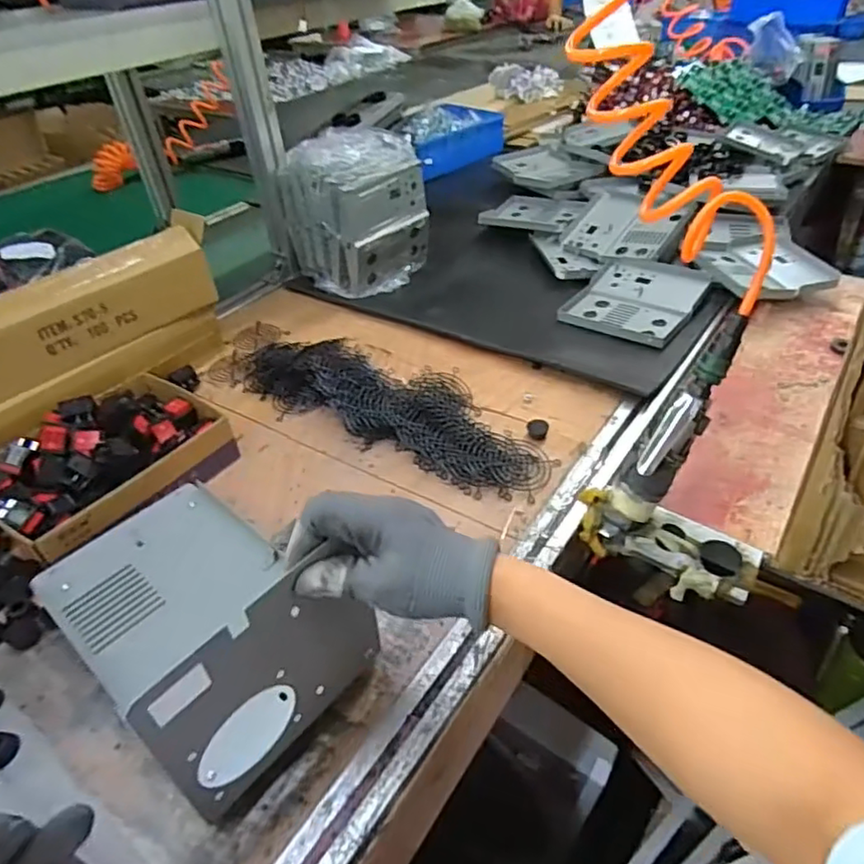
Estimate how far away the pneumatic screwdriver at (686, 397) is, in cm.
53.4
